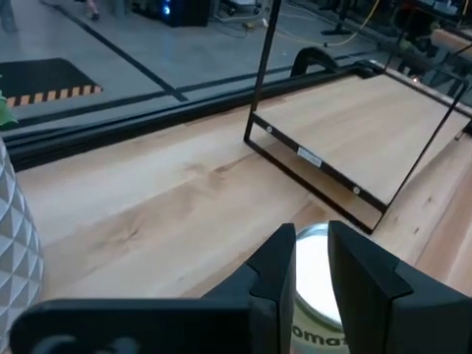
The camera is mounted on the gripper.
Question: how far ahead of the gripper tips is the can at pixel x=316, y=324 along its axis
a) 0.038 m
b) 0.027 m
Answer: b

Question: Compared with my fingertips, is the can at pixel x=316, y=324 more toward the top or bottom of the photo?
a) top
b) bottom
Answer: b

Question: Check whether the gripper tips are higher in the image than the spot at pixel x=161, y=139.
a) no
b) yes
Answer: a

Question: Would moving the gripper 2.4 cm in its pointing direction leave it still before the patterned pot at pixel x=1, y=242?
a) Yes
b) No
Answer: a

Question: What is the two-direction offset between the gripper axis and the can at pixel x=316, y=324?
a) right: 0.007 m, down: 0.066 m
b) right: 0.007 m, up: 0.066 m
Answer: a

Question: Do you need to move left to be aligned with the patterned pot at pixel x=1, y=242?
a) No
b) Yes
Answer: b

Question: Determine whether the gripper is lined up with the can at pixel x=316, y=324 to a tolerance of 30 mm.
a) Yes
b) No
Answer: b

